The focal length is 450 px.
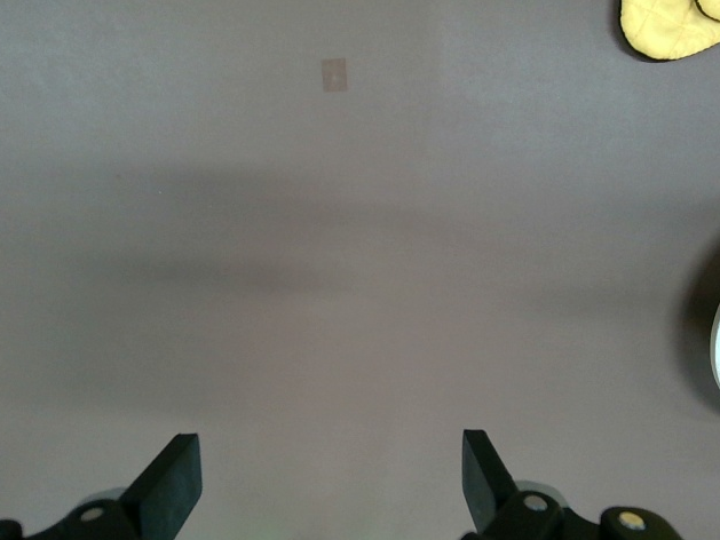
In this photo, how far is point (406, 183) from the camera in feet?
1.529

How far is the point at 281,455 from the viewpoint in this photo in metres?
0.583

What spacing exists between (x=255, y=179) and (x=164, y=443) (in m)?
0.377

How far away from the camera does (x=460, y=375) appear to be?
535 millimetres

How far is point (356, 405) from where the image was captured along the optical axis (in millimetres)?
554

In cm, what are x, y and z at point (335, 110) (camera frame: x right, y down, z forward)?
(-2.4, -16.1, 44.6)

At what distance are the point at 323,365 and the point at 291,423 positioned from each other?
0.097 m

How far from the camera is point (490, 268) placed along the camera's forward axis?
491 mm

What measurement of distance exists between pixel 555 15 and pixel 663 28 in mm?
94

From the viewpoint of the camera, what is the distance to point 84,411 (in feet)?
1.879

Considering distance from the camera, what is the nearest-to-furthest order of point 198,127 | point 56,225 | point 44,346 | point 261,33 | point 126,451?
1. point 261,33
2. point 198,127
3. point 56,225
4. point 44,346
5. point 126,451

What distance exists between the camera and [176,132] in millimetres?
459

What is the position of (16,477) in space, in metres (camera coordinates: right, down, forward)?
(-0.476, 0.288, 0.611)

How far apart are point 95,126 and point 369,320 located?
359 mm

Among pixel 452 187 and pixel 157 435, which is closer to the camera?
pixel 452 187

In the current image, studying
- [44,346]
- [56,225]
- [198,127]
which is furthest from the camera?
[44,346]

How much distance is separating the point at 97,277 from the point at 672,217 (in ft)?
2.108

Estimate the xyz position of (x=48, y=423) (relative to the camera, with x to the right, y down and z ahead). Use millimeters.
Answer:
(-411, 203, 581)

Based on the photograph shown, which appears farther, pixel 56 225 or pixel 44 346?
pixel 44 346

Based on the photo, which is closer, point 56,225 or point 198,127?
point 198,127

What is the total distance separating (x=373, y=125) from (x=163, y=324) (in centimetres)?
33.6

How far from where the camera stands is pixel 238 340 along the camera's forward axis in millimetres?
531

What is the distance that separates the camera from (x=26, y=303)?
52.7 cm
